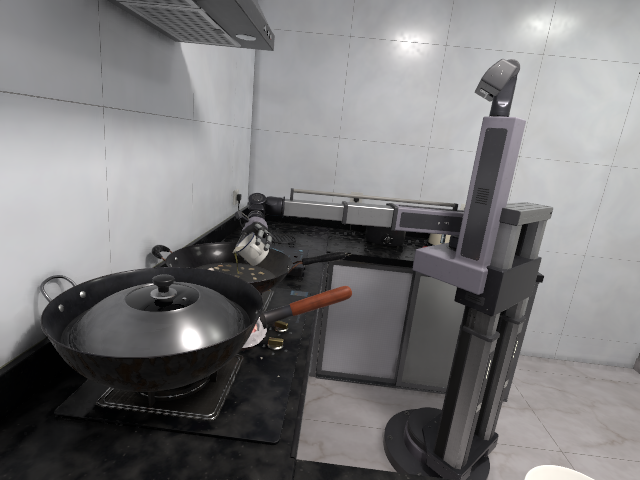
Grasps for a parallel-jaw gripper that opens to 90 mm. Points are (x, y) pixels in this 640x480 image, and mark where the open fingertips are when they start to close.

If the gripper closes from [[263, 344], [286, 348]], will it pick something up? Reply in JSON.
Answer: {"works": true}

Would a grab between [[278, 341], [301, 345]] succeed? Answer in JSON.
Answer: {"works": false, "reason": "misses"}

